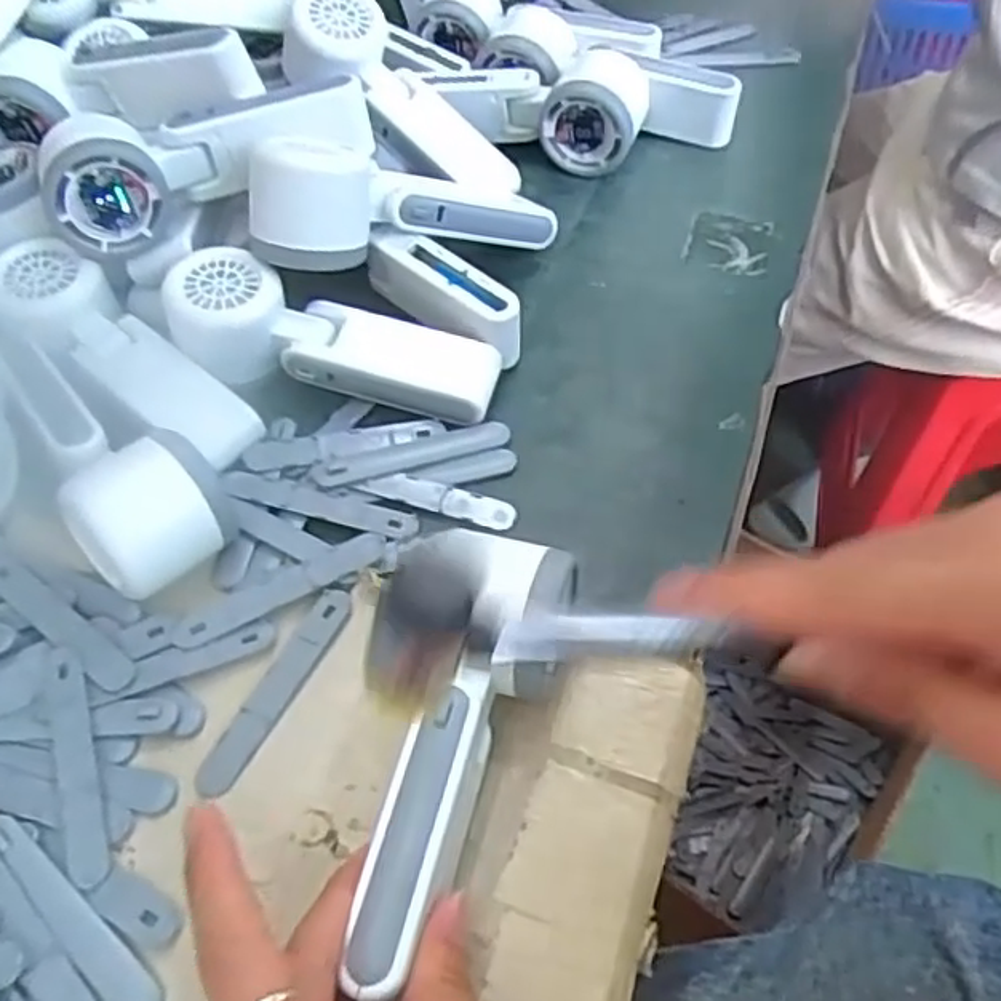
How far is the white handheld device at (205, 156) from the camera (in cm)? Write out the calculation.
Opposite edges: (40, 192), (375, 147)
True size: about 17.8 cm
Apparent size = sqrt((375 - 40)^2 + (192 - 147)^2) = 338 px
Focal length: about 920 px
Distance = focal length * true size / apparent size = 920 * 17.8 / 338 = 48.4 cm
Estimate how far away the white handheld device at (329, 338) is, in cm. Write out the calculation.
Opposite edges: (161, 285), (487, 412)
True size: about 17.7 cm
Apparent size = sqrt((487 - 161)^2 + (412 - 285)^2) = 350 px
Distance = focal length * true size / apparent size = 920 * 17.7 / 350 = 46.5 cm
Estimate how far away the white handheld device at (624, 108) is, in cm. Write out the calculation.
Opposite edges: (539, 112), (736, 112)
True size: about 12.4 cm
Apparent size = 736 - 539 = 197 px
Distance = focal length * true size / apparent size = 920 * 12.4 / 197 = 57.9 cm
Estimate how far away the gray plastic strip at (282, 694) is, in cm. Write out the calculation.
Opposite edges: (346, 590), (201, 797)
True size: about 10.3 cm
Apparent size = sqrt((346 - 201)^2 + (797 - 590)^2) = 253 px
Distance = focal length * true size / apparent size = 920 * 10.3 / 253 = 37.5 cm
